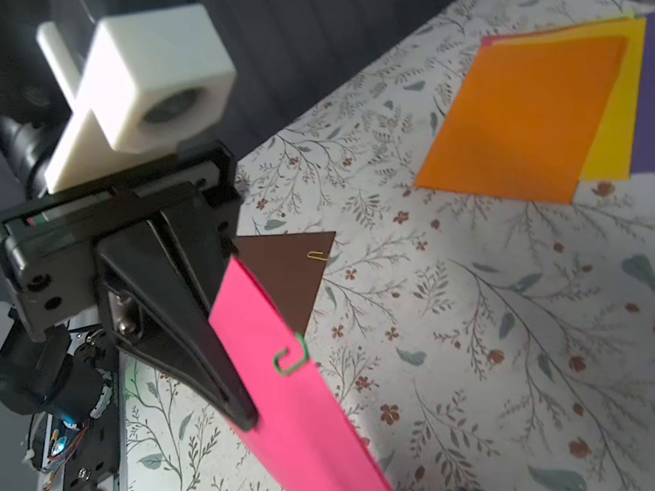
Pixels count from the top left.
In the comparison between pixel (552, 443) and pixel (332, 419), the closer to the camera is pixel (332, 419).
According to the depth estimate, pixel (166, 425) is 0.458 meters from the camera.
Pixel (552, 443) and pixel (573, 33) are 0.427 meters apart.
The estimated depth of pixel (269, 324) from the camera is 0.127 meters.
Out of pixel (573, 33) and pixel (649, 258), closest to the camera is pixel (649, 258).
